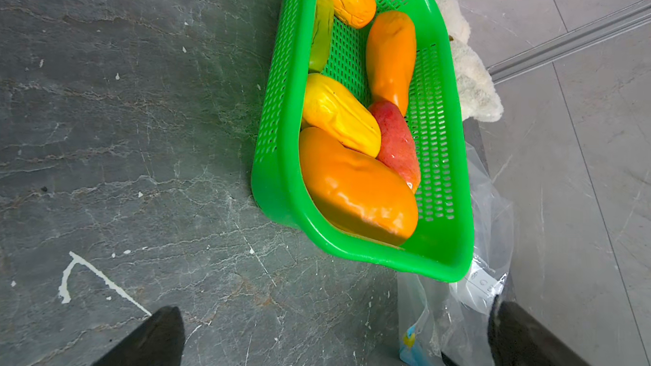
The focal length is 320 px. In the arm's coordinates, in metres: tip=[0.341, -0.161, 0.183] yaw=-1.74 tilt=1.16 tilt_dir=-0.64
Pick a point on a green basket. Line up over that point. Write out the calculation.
Green basket: at (288, 200)
Where the gripper would land: (144, 327)
Gap right in the image ≈ 0.035 m
Gap up in the image ≈ 0.063 m
Image right, in the arm's axes = (cos(yaw), sin(yaw)) = (cos(-1.74), sin(-1.74)) = (-0.168, -0.986)
Image up, in the arm's axes = (-sin(yaw), cos(yaw)) = (0.986, -0.168)
Move = gap right × image right + gap up × image up = 0.035 × (-0.168, -0.986) + 0.063 × (0.986, -0.168) = (0.056, -0.045) m
Target = tip + move = (0.341, -0.161) + (0.056, -0.045) = (0.397, -0.206) m
Length of the move = √(0.056² + (-0.045)²) = 0.072 m
Already lined up (within 0.02 m)? 0.072 ≥ 0.02, so no
